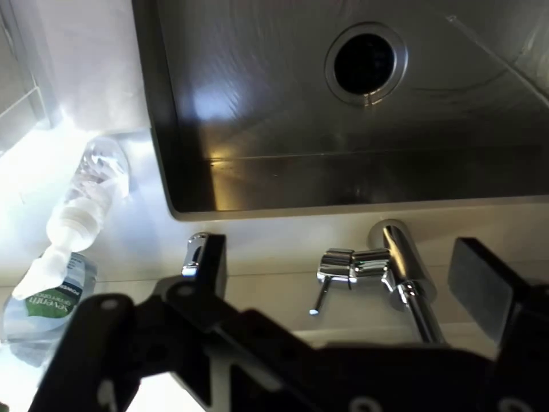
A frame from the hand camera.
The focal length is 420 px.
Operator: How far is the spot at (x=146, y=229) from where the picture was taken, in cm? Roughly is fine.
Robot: 54 centimeters, roughly.
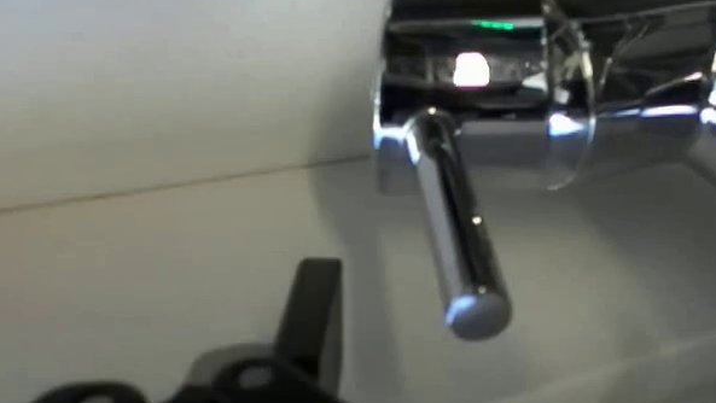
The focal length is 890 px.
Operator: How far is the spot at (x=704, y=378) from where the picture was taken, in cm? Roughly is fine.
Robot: 24 centimeters, roughly.
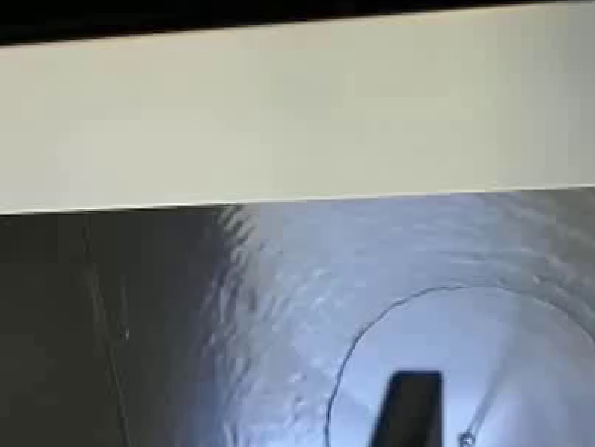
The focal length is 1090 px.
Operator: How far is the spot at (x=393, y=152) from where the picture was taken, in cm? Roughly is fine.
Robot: 50 centimeters, roughly.
